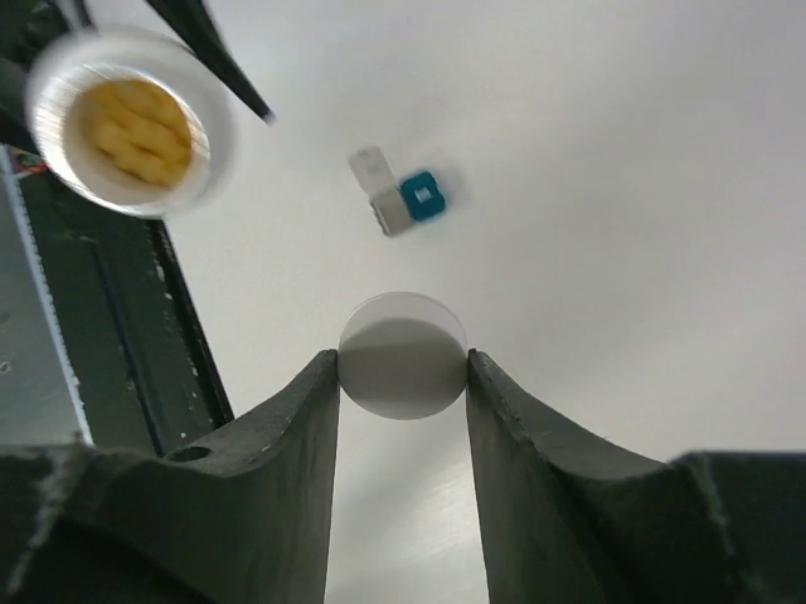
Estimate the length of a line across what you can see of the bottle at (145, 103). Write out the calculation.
Physical span: about 4.8 cm
Opposite edges: (65, 184), (194, 55)
Span in the image = sqrt((194 - 65)^2 + (184 - 55)^2) = 182 px
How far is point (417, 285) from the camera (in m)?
0.43
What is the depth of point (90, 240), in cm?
48.0
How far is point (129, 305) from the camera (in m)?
0.47
